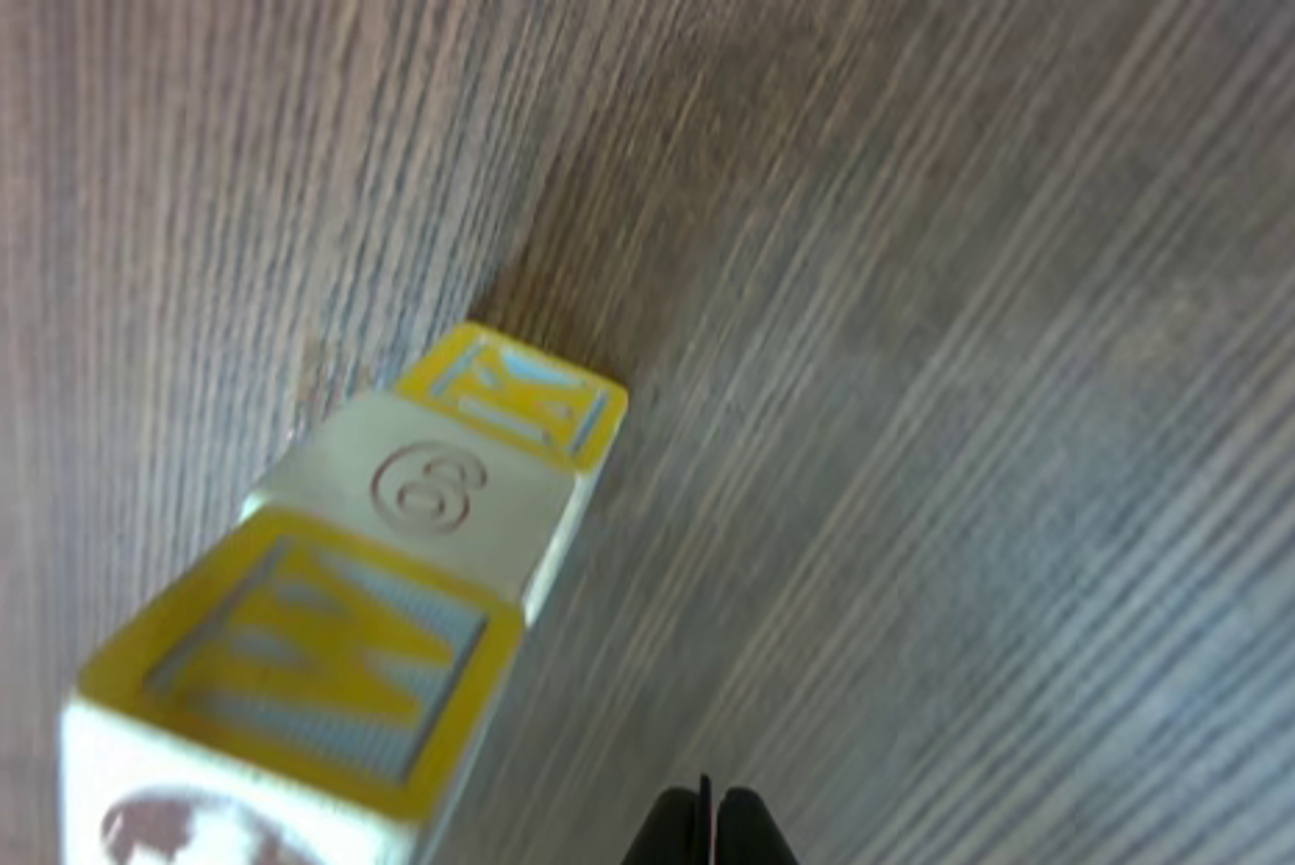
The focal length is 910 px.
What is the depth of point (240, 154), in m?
0.137
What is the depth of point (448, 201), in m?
0.136
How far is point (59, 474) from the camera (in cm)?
17.5
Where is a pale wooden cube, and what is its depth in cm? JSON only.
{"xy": [270, 727], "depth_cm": 7.3}
